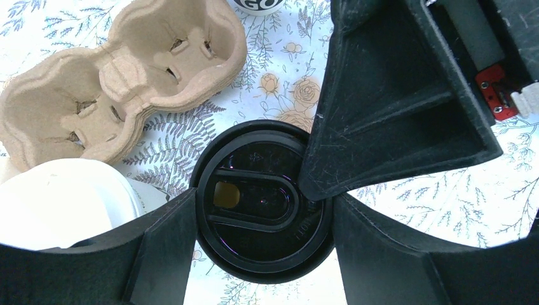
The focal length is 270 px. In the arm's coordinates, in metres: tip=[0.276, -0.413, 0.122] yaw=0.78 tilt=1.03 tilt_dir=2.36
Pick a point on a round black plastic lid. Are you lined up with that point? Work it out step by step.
Round black plastic lid: pixel (266, 238)
Where the gripper would land if lowered straight down: (266, 189)
Error right in the picture ≈ -0.001 m
Error up in the picture ≈ -0.025 m
Picture right, in the arm's axes = (cos(yaw), sin(yaw)) = (cos(0.78), sin(0.78)) = (0.711, 0.703)
Picture up, in the arm's axes = (-sin(yaw), cos(yaw)) = (-0.703, 0.711)
Move = error right * picture right + error up * picture up = -0.001 * (0.711, 0.703) + (-0.025) * (-0.703, 0.711) = (0.017, -0.018) m
Target = tip + move = (0.276, -0.413) + (0.017, -0.018) = (0.293, -0.431) m
Length of the move = sqrt(0.017^2 + (-0.018)^2) = 0.025 m
Lined up (within 0.02 m)? 0.025 >= 0.02, so no
